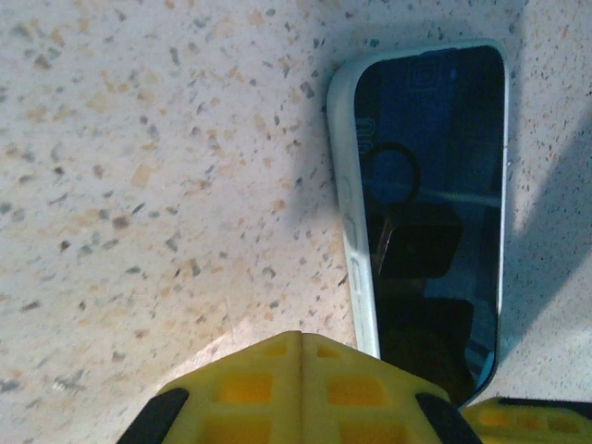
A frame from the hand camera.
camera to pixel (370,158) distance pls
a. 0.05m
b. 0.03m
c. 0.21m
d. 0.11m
d.
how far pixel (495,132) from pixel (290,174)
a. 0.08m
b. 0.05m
a.
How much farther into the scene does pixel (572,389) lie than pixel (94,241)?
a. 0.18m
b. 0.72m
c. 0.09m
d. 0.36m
a.
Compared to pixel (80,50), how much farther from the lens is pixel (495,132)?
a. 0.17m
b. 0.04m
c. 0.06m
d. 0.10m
c.
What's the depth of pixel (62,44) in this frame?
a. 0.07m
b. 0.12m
a.
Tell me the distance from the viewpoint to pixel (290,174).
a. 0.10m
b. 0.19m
a.
